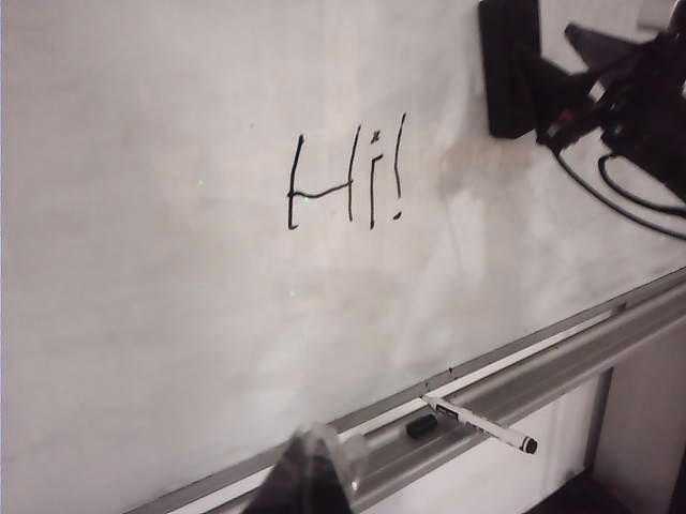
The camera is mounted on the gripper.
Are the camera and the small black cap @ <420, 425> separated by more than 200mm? Yes.
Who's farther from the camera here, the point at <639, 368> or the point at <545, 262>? The point at <639, 368>.
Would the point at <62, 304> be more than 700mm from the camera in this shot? No.
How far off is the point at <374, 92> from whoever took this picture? About 391mm.
